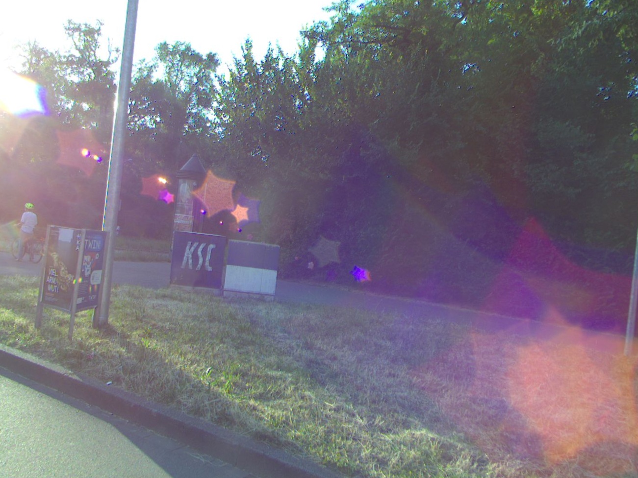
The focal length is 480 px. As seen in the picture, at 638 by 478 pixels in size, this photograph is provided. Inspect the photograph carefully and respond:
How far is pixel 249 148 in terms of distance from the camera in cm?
1982

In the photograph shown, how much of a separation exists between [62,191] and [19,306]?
3888 cm

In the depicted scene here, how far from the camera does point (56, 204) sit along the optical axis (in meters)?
42.4

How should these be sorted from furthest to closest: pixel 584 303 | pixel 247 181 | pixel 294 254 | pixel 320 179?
pixel 247 181 → pixel 294 254 → pixel 320 179 → pixel 584 303

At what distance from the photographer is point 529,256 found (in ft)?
48.2

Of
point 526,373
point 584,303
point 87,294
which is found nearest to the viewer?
point 87,294

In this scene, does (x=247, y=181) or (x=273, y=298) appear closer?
(x=273, y=298)

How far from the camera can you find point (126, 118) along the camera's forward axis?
574cm

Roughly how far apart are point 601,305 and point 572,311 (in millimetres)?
1774

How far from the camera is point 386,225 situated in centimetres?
1680

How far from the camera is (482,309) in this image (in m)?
15.6

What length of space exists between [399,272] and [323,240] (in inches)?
115

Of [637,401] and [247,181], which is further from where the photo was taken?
[247,181]

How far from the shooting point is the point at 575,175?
14.0 metres

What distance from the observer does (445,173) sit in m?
16.7

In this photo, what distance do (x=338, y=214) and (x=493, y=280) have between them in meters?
5.40

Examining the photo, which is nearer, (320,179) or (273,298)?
(273,298)

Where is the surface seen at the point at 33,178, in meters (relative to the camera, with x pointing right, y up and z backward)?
(-24.18, 4.95, -39.26)

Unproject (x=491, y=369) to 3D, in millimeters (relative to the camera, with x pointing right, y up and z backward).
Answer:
(2194, -1613, -6376)

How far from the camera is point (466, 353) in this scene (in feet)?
23.1

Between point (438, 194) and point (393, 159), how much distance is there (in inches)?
84.8

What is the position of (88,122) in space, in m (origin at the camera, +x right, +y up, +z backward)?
(-23.94, 11.66, -48.75)

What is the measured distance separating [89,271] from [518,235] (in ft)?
43.5
